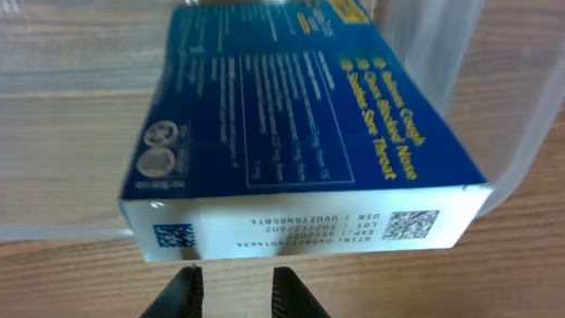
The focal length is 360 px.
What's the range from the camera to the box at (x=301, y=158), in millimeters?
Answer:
85 millimeters
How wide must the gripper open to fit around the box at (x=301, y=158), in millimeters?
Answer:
77 millimeters
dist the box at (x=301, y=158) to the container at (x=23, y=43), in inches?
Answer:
6.3 inches
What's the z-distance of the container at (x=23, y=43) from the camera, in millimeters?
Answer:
174 millimeters
